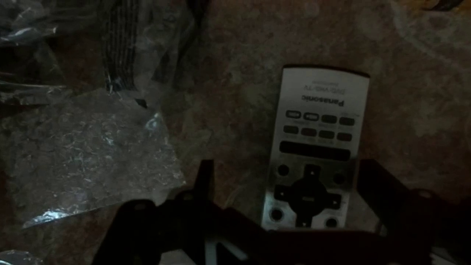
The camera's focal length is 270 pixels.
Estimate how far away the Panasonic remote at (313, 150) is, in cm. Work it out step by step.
Physical span ≈ 4.6 cm
Edges: (272, 144), (356, 157)
Span in pixels = √((356 - 272)² + (157 - 144)²) = 85 px
Distance from the camera = focal length × physical span / span in pixels = 270 × 4.6 / 85 = 14.6 cm
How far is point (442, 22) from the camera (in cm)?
16.5
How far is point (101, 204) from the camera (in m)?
0.18
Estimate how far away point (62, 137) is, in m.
0.18
